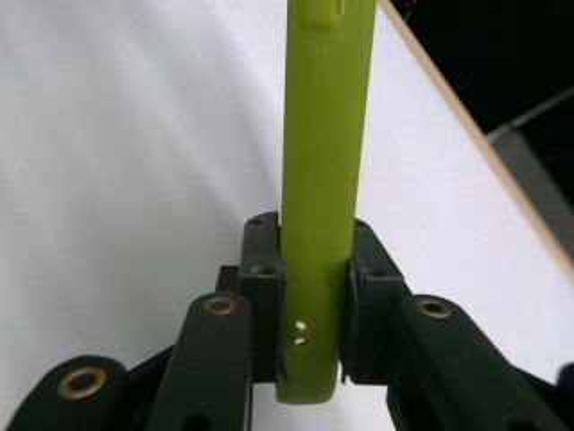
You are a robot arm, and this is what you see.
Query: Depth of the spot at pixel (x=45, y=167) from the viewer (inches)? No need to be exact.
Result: Maybe 5 inches.
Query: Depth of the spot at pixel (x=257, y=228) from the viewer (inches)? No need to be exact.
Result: Maybe 4 inches.
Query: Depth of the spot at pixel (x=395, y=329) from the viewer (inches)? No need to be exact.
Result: Maybe 3 inches.
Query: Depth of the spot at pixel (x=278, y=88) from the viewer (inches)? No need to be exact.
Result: Maybe 9 inches.
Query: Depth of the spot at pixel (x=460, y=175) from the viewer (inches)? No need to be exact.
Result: Maybe 13 inches.
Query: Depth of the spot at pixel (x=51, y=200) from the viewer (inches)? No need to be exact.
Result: Maybe 5 inches.
